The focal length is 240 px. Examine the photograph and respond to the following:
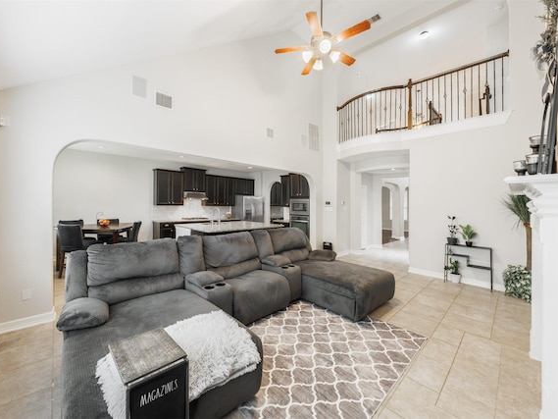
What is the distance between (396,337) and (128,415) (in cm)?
255

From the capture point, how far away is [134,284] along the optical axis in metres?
2.35

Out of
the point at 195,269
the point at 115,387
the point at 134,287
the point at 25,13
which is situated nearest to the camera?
the point at 115,387

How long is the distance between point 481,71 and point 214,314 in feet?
25.0

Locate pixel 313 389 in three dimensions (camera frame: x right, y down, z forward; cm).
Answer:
(26, 138, 183)

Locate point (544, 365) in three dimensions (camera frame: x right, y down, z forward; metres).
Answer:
(1.48, 0.87, 1.38)

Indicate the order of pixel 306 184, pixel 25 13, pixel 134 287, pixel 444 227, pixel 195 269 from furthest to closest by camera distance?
pixel 306 184
pixel 444 227
pixel 195 269
pixel 134 287
pixel 25 13

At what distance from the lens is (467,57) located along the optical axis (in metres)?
6.27

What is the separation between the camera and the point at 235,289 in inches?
104

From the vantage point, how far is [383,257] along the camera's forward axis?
6.42 m

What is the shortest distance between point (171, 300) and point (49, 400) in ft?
3.29

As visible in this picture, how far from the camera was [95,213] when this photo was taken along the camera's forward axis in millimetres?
5531

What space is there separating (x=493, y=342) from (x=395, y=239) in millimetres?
7621

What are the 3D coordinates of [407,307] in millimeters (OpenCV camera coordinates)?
(1766, 1358, 3339)

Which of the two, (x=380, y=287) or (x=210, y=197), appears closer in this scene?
(x=380, y=287)

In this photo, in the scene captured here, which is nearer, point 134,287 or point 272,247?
point 134,287

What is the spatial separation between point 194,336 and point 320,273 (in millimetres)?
2087

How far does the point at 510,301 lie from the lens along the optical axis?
3.60m

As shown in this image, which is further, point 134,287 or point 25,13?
point 134,287

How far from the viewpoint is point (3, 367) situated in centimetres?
195

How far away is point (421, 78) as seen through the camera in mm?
7047

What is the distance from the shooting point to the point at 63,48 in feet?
7.22

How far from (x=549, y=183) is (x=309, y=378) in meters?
2.01
